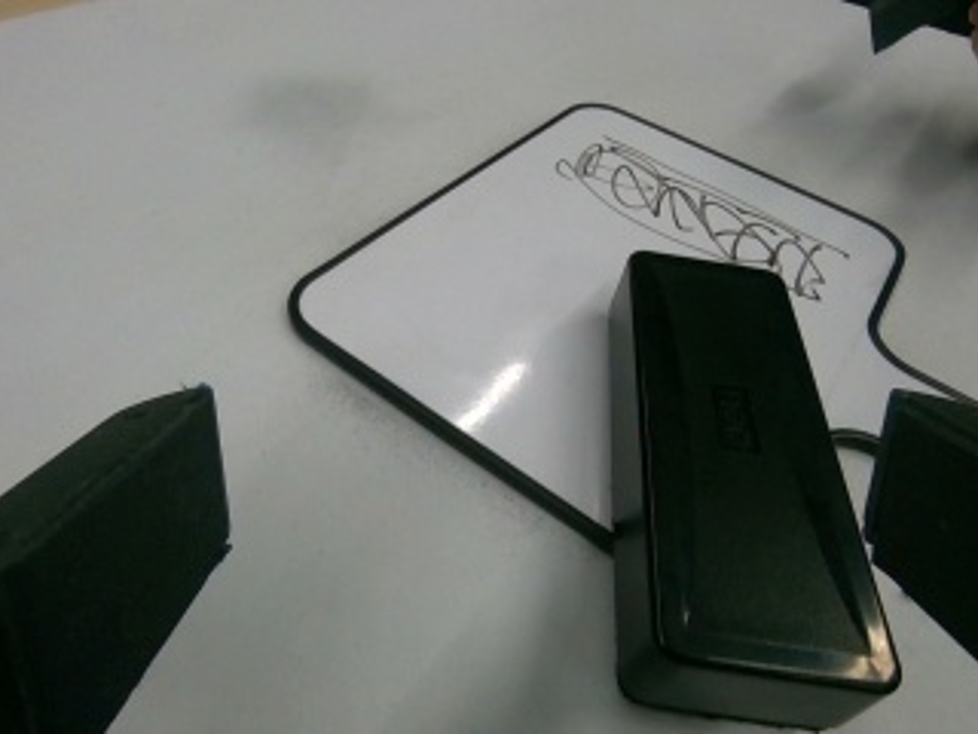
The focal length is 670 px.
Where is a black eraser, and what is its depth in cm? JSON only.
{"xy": [753, 634], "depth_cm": 12.7}
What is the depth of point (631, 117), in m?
0.322
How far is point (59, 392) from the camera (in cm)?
18.6
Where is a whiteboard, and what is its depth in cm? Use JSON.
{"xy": [456, 310], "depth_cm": 21.9}
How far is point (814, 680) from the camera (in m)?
0.124
